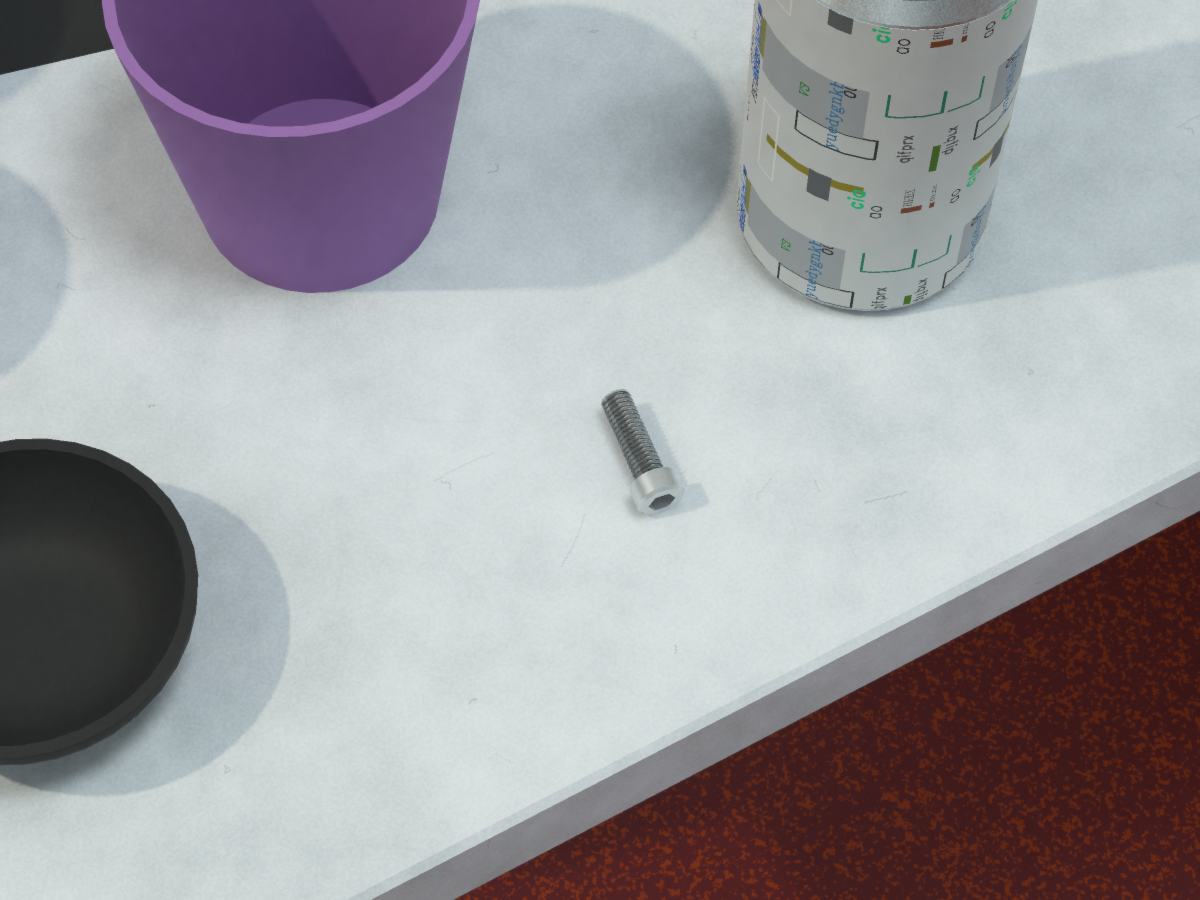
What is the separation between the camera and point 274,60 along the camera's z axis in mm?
719

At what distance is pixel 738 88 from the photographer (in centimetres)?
74.1

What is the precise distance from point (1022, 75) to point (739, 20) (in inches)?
3.12

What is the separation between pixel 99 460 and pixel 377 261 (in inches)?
3.73

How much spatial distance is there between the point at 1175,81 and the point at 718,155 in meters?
0.128

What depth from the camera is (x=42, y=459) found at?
25.69 inches

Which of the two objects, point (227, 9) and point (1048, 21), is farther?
point (1048, 21)

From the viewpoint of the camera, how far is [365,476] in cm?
67.8

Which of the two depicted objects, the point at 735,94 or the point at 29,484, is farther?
the point at 735,94

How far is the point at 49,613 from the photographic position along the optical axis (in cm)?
65.3

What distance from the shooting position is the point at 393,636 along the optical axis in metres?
0.655

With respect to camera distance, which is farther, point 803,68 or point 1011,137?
point 1011,137

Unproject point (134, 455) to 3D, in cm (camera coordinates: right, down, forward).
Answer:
(-11.7, 0.1, 68.0)

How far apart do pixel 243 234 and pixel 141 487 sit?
0.075m

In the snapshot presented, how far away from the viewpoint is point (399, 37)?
2.314 ft

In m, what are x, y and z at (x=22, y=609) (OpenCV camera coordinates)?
(-0.139, 0.038, 0.653)

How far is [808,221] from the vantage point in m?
0.674
